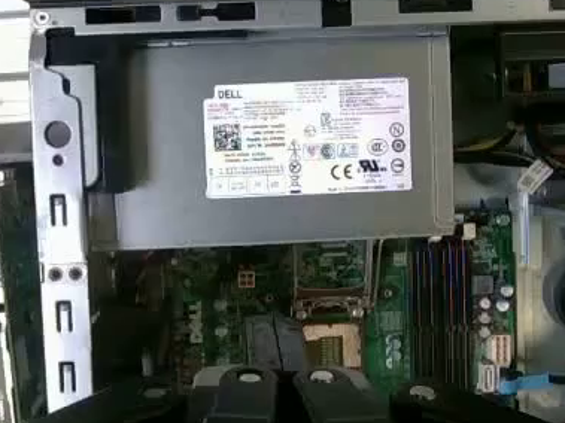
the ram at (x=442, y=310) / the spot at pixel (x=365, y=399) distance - 0.287 metres
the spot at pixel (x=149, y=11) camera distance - 0.203 metres
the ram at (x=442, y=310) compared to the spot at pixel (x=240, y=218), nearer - The spot at pixel (x=240, y=218)
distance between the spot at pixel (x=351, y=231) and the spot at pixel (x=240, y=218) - 0.042 metres
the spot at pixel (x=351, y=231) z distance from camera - 0.229 metres
